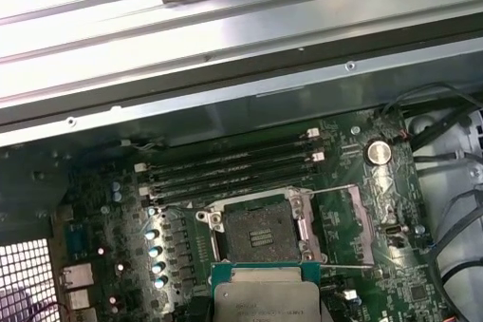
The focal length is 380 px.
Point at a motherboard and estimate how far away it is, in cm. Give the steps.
Position in the image: (324, 191)
Edges: (62, 270), (426, 225)
Size in pixels = sqrt((426 - 62)^2 + (270 - 225)^2) = 367 px
Physical size: about 30.2 cm
Depth = focal length * physical size / size in pixels = 380 * 30.2 / 367 = 31.3 cm
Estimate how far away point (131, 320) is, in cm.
31.7
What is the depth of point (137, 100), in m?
0.18
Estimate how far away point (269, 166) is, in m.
0.33
